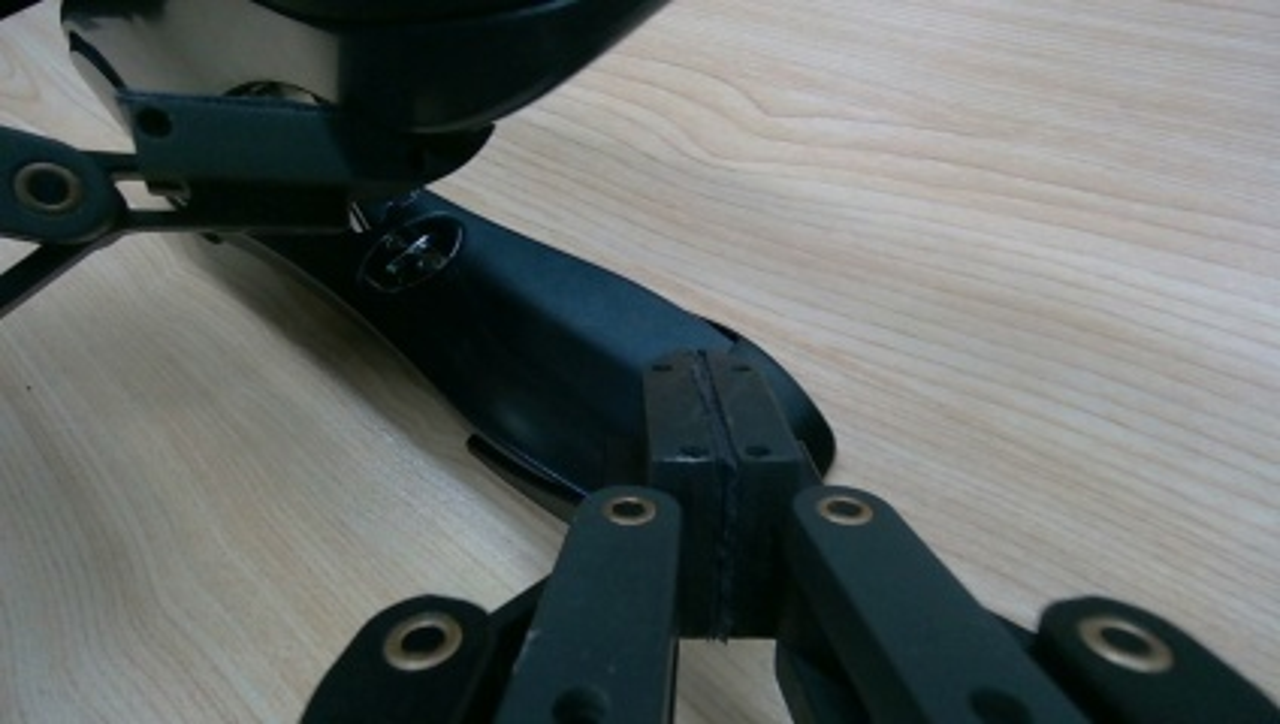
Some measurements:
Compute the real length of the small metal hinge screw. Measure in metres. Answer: 0.027 m
